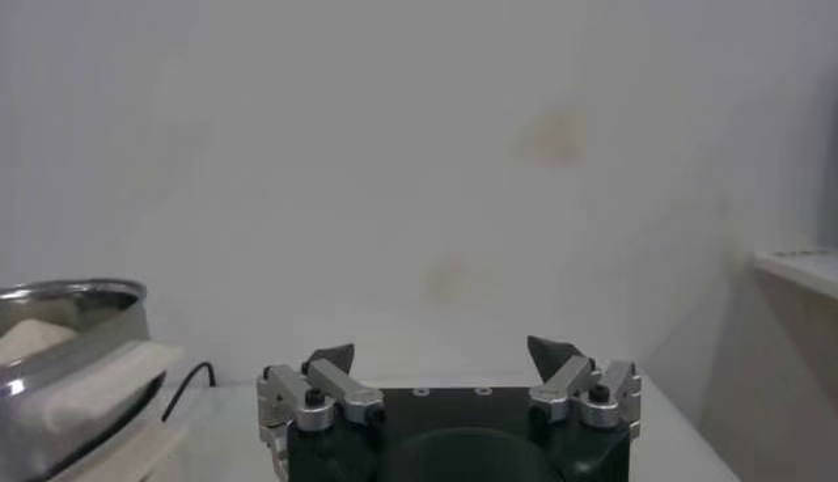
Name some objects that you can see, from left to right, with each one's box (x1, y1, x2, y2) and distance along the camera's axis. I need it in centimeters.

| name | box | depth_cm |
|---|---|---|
| silver metal pot | [0, 279, 162, 482] | 41.6 |
| white shelf | [754, 249, 838, 299] | 46.2 |

